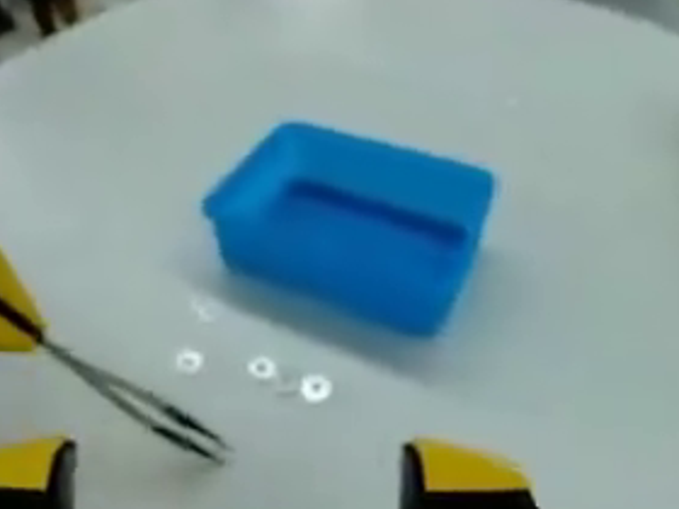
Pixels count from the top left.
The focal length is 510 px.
What distance is the container at (352, 216) from the camera at?
=> about 38.9 centimetres
Of the two, point (258, 500) and point (141, 258), which is closest to the camera?
=> point (258, 500)
Is it the case that point (197, 192) lies farther from the camera than point (505, 69)?
=> no
